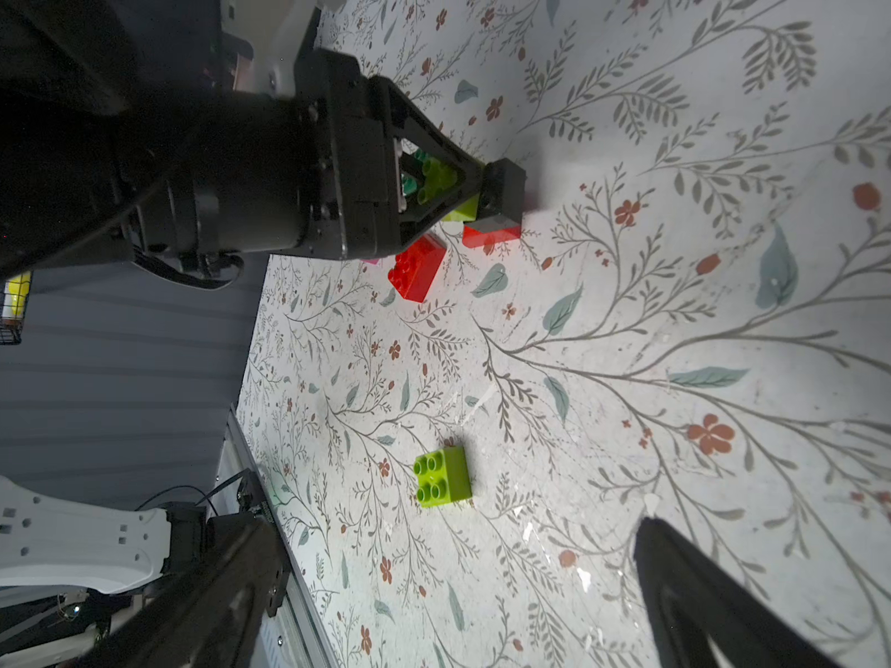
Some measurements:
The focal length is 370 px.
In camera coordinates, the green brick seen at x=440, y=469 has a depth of 24.9 centimetres.
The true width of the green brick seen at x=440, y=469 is 3.6 centimetres.
